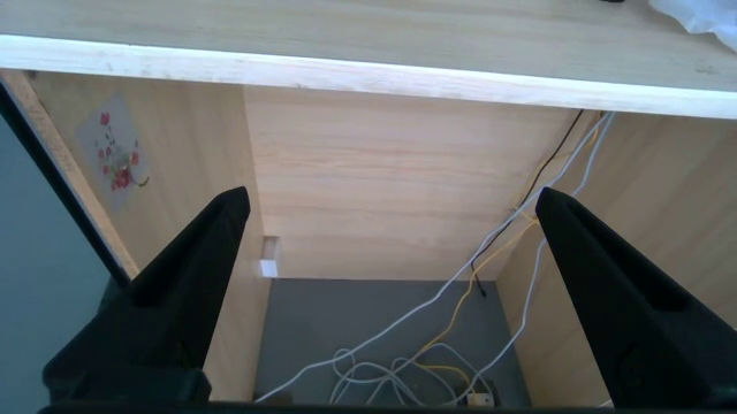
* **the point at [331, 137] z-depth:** 0.788 m
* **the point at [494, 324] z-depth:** 1.118 m
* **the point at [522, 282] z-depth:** 1.050 m
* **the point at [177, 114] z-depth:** 0.422 m
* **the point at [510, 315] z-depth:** 1.111 m
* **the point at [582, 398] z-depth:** 0.828 m
